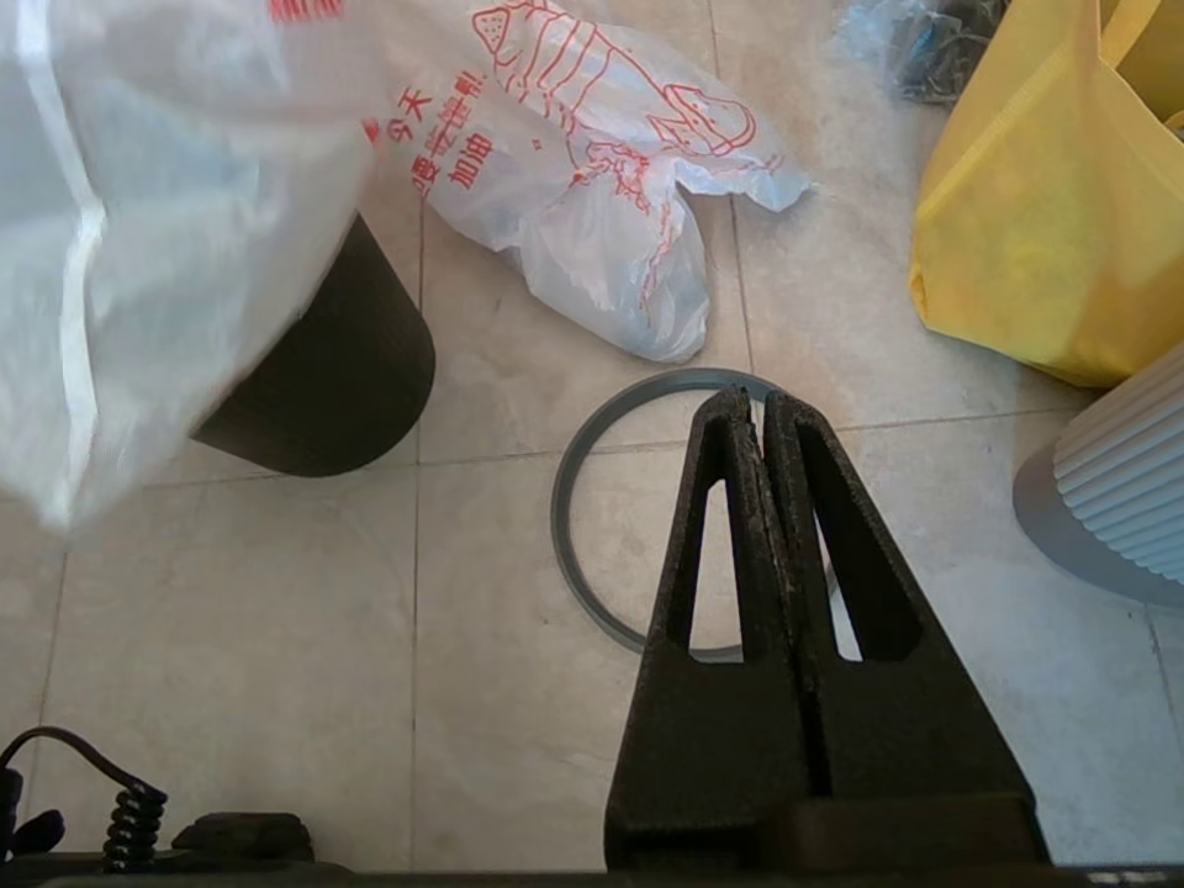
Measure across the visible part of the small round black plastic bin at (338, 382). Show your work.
Physical size ≈ 18.0 cm
Endpoints: (273, 470), (406, 293)
Apparent size = √((406 − 273)² + (470 − 293)²) = 221 px
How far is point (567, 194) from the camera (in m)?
0.68
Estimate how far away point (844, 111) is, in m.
0.80
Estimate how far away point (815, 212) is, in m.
0.77
